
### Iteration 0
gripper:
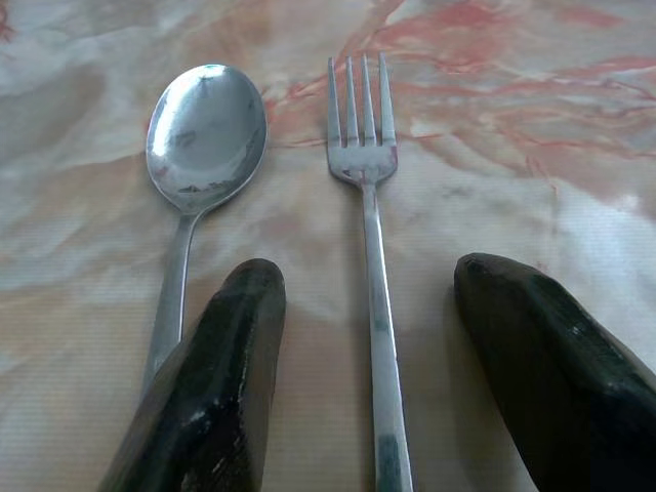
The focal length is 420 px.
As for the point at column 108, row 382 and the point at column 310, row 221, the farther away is the point at column 310, row 221.
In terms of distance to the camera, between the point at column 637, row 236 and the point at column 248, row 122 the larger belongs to the point at column 248, row 122.
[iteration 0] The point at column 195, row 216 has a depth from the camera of 13 cm.

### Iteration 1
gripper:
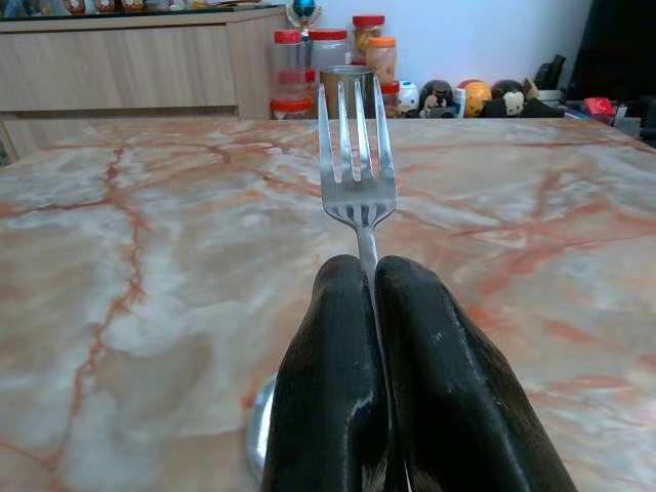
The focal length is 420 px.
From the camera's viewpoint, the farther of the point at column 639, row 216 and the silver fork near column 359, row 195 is the point at column 639, row 216.
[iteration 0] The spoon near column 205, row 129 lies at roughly 13 cm from the camera.
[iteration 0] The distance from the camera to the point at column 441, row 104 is 15 cm.

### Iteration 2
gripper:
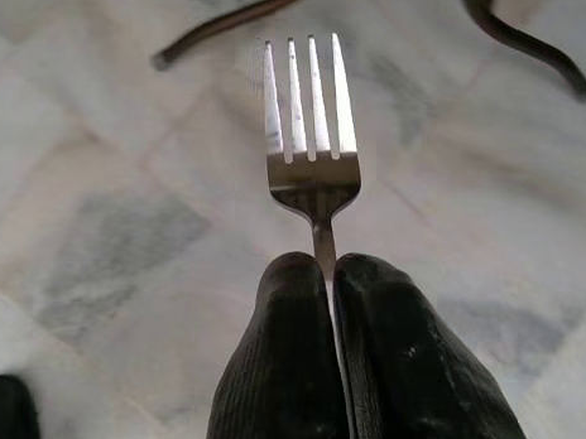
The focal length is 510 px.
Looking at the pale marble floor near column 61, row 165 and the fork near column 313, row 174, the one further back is the pale marble floor.
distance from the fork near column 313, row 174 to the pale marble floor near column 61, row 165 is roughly 71 cm
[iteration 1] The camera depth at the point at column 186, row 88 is 86 cm.

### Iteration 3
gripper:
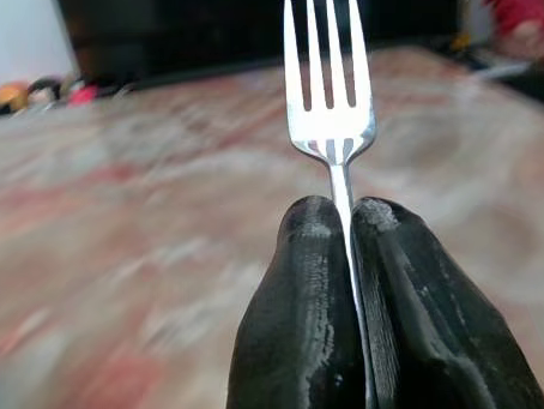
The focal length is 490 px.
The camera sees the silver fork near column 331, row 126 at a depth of 13 cm.
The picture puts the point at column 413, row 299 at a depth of 6 cm.
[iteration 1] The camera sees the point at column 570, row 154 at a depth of 54 cm.
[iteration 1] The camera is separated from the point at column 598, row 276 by 31 cm.

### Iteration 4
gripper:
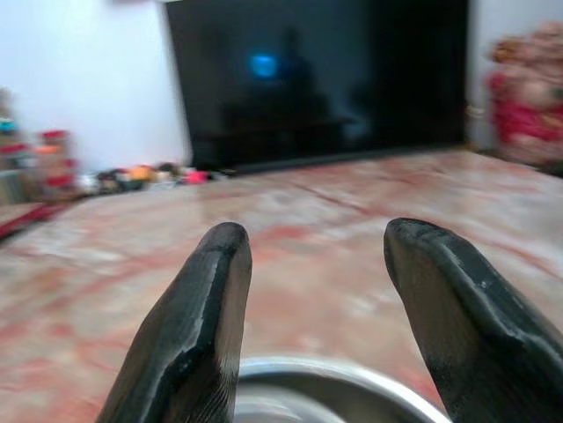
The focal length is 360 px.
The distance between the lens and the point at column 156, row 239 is 52 cm.
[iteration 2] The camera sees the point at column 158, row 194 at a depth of 73 cm.
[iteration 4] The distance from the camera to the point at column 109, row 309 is 35 cm.
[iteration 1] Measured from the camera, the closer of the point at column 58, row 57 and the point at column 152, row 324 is the point at column 152, row 324.
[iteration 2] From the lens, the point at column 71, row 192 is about 73 cm away.
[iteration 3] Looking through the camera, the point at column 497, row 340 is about 6 cm away.
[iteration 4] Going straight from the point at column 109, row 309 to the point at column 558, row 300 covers 40 cm.
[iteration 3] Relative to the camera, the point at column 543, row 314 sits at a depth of 22 cm.
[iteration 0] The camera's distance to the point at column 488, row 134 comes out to 14 cm.
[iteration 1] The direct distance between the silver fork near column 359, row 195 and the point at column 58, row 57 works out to 98 cm.
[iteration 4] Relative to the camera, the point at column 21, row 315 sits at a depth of 36 cm.
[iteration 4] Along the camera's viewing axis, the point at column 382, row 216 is 49 cm out.
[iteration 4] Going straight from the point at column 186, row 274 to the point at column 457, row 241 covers 6 cm.
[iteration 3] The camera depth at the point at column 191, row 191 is 41 cm.
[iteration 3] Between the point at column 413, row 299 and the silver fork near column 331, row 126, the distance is 7 cm.
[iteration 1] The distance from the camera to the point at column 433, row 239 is 36 cm.
